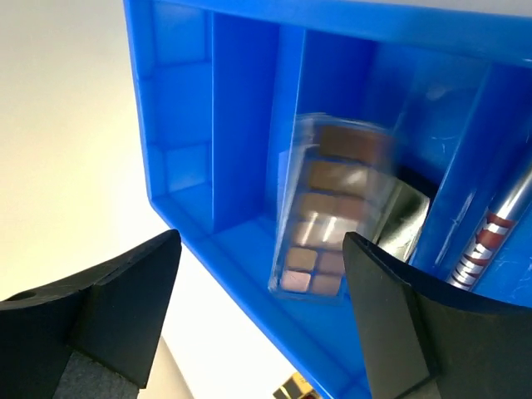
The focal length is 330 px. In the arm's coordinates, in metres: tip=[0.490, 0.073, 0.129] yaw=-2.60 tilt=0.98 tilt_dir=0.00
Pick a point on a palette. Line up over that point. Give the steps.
Palette: pixel (344, 190)
Where the gripper would land: (353, 202)
Gap right in the picture ≈ -0.005 m
Gap up in the picture ≈ 0.007 m
Picture right, in the arm's axes = (cos(yaw), sin(yaw)) = (cos(-2.60), sin(-2.60)) = (-0.857, -0.516)
Picture up, in the arm's axes = (-sin(yaw), cos(yaw)) = (0.516, -0.857)
Move = gap right × picture right + gap up × picture up = -0.005 × (-0.857, -0.516) + 0.007 × (0.516, -0.857) = (0.008, -0.003) m
Goal = tip + move = (0.490, 0.073) + (0.008, -0.003) = (0.498, 0.070) m
Distance to move = √(0.008² + (-0.003)²) = 0.009 m
Lined up before the move (within 0.02 m)? 0.009 < 0.02, so yes
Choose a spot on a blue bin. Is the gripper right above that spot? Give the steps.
Blue bin: pixel (226, 71)
Where the gripper would land: (353, 202)
Gap right in the picture ≈ -0.108 m
Gap up in the picture ≈ 0.066 m
Picture right, in the arm's axes = (cos(yaw), sin(yaw)) = (cos(-2.60), sin(-2.60)) = (-0.857, -0.516)
Picture up, in the arm's axes = (-sin(yaw), cos(yaw)) = (0.516, -0.857)
Move = gap right × picture right + gap up × picture up = -0.108 × (-0.857, -0.516) + 0.066 × (0.516, -0.857) = (0.127, -0.001) m
Goal = tip + move = (0.490, 0.073) + (0.127, -0.001) = (0.617, 0.072) m
Distance to move = √(0.127² + (-0.001)²) = 0.127 m
Lined up (within 0.02 m)? 0.127 ≥ 0.02, so no
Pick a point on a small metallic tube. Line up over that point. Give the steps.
Small metallic tube: pixel (510, 203)
Where the gripper would land: (353, 202)
Gap right in the picture ≈ 0.066 m
Gap up in the picture ≈ 0.016 m
Picture right, in the arm's axes = (cos(yaw), sin(yaw)) = (cos(-2.60), sin(-2.60)) = (-0.857, -0.516)
Picture up, in the arm's axes = (-sin(yaw), cos(yaw)) = (0.516, -0.857)
Move = gap right × picture right + gap up × picture up = 0.066 × (-0.857, -0.516) + 0.016 × (0.516, -0.857) = (-0.048, -0.048) m
Goal = tip + move = (0.490, 0.073) + (-0.048, -0.048) = (0.442, 0.025) m
Distance to move = √((-0.048)² + (-0.048)²) = 0.068 m
Lined up before the move (within 0.02 m)? 0.068 ≥ 0.02, so no
